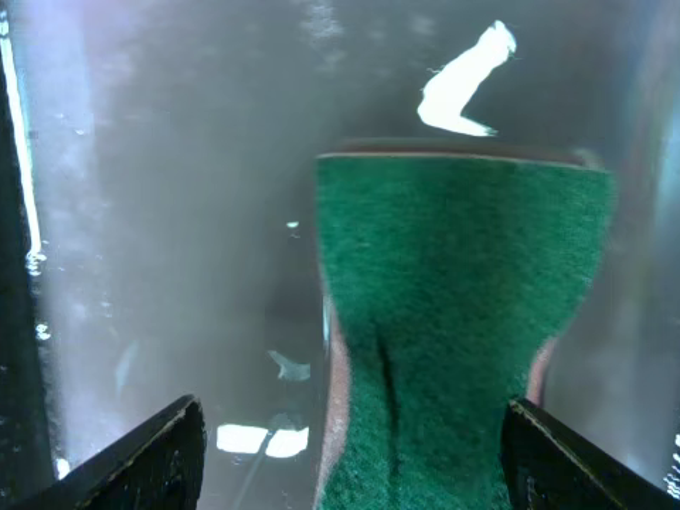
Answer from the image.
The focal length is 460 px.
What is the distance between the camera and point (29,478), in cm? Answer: approx. 13.1 centimeters
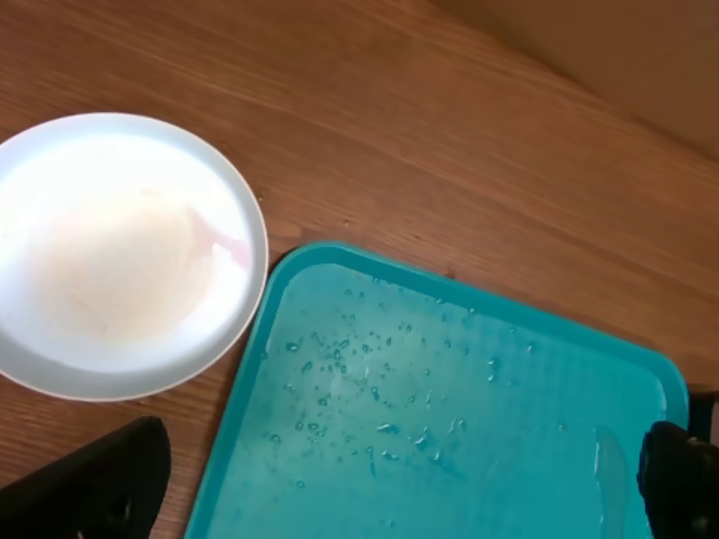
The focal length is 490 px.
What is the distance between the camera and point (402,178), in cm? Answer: approx. 41.7 centimeters
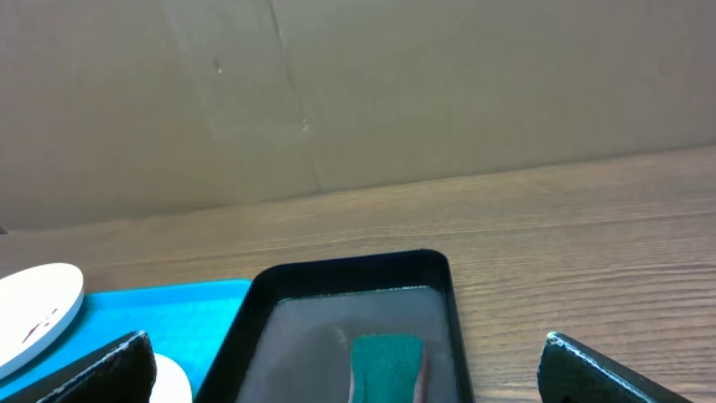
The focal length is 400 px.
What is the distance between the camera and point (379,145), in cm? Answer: approx. 60.7 centimeters
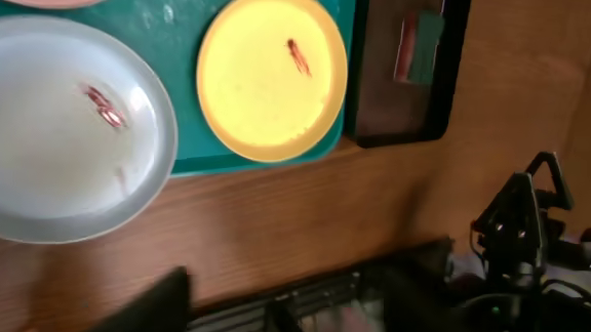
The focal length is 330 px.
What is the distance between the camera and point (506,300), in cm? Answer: approx. 41.7 centimeters
